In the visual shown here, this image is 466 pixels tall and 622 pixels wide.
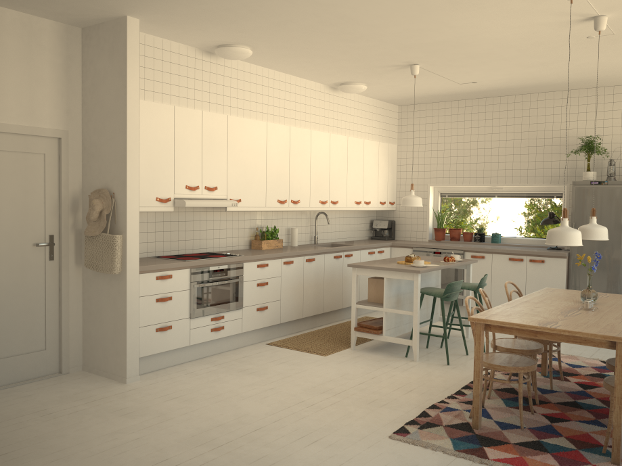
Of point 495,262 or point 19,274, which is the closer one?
point 19,274

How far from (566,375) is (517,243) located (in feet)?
9.95

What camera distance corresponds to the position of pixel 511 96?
308 inches

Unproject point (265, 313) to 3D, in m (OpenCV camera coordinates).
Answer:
(-0.47, 0.83, 6.22)

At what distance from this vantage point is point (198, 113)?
222 inches

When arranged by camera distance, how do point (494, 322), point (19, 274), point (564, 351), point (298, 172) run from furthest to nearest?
point (298, 172) → point (564, 351) → point (19, 274) → point (494, 322)

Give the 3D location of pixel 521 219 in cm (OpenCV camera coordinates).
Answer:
(279, -18, 798)

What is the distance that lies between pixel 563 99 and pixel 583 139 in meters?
0.72

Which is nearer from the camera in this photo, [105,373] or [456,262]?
[105,373]

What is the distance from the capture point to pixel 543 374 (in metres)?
5.19

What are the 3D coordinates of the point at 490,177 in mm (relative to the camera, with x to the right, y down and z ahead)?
(2390, -740, 8025)

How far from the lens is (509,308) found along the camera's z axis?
418 centimetres

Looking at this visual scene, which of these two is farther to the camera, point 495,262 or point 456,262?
point 495,262

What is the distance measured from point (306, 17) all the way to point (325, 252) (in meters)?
3.11

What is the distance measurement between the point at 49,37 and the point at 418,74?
3.79 m

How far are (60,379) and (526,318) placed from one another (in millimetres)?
3618

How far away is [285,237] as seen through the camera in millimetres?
7317

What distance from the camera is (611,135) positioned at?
715 centimetres

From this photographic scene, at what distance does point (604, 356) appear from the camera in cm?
596

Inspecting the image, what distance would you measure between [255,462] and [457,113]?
6149 millimetres

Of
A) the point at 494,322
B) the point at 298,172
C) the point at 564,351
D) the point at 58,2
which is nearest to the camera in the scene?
the point at 494,322

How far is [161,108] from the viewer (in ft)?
17.3

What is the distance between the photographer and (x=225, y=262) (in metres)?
5.72
